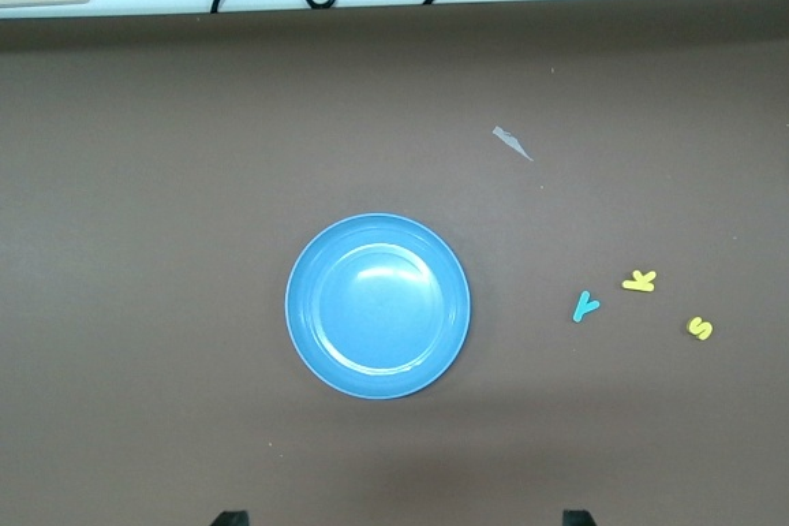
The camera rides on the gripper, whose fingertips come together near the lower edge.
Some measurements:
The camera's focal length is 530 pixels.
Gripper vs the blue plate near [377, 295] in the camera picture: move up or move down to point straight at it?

Up

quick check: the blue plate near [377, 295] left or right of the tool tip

Left

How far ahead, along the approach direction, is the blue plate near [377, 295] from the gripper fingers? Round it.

42 centimeters

